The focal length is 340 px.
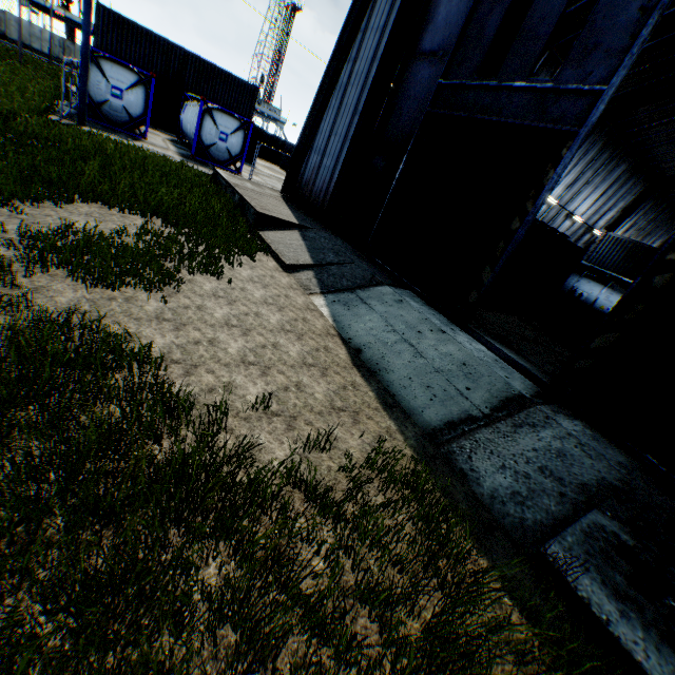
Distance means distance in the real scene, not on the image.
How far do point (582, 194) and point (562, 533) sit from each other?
30343mm

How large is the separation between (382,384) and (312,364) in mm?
1251

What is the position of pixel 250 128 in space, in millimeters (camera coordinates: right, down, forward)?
(-5128, -12338, 19891)

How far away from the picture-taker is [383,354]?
21.0 ft

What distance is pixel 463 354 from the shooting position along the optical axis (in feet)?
22.0

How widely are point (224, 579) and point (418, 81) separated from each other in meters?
13.5

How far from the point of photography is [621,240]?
26.6 meters

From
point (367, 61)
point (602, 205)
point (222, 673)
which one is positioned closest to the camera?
point (222, 673)

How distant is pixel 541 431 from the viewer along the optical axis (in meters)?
5.24

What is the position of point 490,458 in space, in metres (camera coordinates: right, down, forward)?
(2.15, 1.69, 4.73)

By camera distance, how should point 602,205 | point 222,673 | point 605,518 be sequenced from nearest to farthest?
point 222,673 < point 605,518 < point 602,205

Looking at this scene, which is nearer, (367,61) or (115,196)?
(115,196)

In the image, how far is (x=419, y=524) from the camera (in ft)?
11.5

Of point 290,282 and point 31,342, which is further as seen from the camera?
point 290,282

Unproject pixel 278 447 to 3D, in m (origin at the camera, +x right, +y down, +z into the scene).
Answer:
(-0.64, 1.20, 3.66)

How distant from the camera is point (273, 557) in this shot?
2312 mm

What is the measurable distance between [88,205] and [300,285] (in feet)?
16.4

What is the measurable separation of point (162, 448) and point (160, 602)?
108cm

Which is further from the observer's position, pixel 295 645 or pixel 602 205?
pixel 602 205

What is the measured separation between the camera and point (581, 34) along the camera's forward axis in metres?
6.54

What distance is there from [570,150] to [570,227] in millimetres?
26976

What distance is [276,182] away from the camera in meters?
25.0

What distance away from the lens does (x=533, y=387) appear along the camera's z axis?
6426mm
